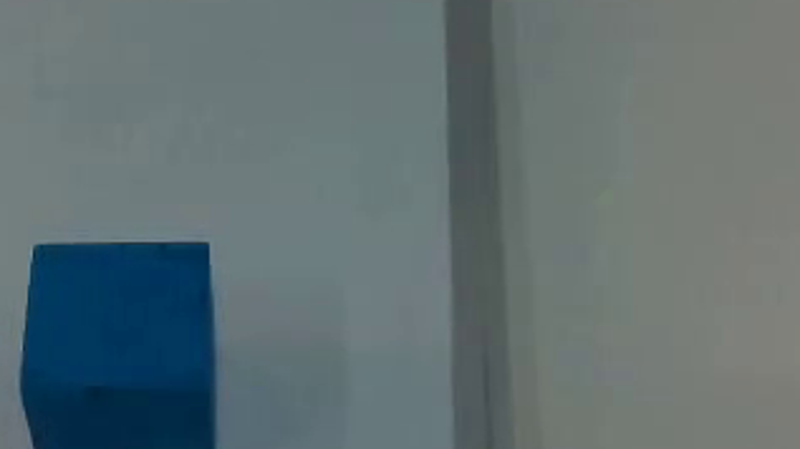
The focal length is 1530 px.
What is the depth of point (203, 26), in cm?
54.8
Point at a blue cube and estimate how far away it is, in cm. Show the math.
Location: (114, 379)
Edge pixels: (23, 363), (212, 360)
Size in pixels = √((212 − 23)² + (363 − 360)²) = 189 px
Physical size ≈ 4.9 cm
Distance = focal length × physical size / size in pixels = 1530 × 4.9 / 189 = 39.7 cm
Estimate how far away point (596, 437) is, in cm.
43.4
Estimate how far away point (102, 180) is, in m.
0.50
